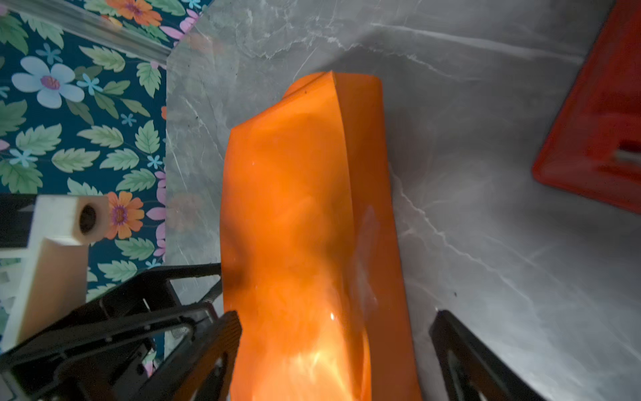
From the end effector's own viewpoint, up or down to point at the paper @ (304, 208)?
up
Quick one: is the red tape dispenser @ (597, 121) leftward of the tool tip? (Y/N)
N
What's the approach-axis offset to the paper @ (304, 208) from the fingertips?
0.05 meters
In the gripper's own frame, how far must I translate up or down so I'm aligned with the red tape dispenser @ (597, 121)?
0.07 meters up
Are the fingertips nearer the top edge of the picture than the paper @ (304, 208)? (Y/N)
N
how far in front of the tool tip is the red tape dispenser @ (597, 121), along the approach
0.04 meters
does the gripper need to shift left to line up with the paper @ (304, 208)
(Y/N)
Y
